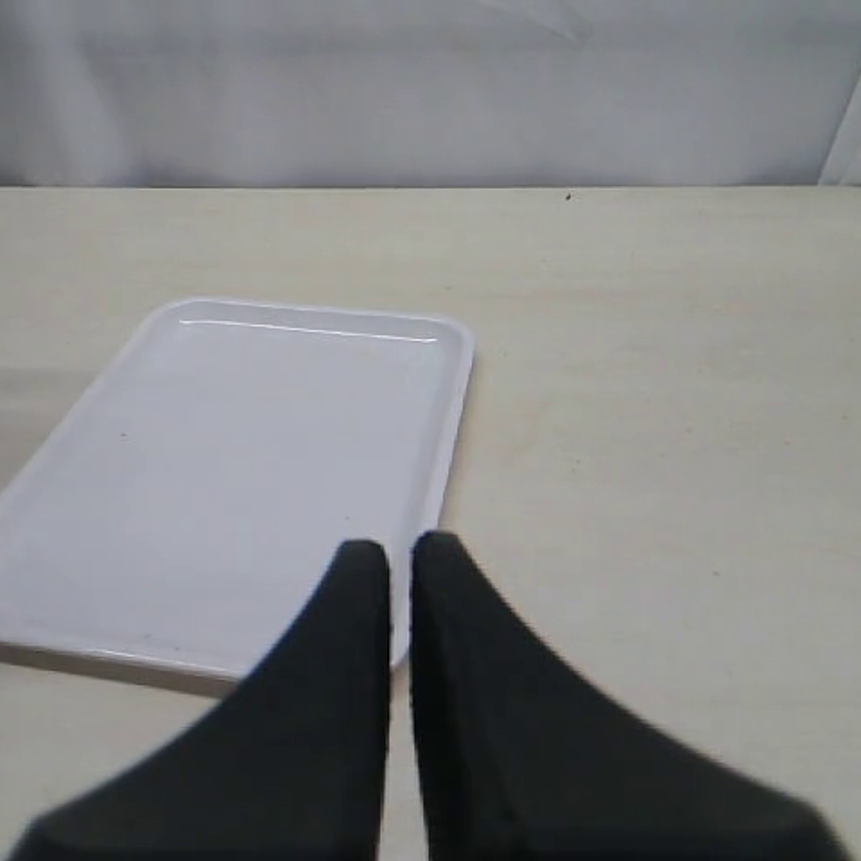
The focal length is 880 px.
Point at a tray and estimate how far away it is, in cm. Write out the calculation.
Position in the image: (241, 467)
Opposite edges: (38, 450), (439, 521)
Size in the image = √((439 - 38)² + (521 - 450)²) = 407 px
True size ≈ 20.0 cm
Depth = focal length × true size / size in the image = 880 × 20.0 / 407 = 43.2 cm
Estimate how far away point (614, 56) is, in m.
0.646
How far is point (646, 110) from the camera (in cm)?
67.0
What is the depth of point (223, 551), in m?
0.381
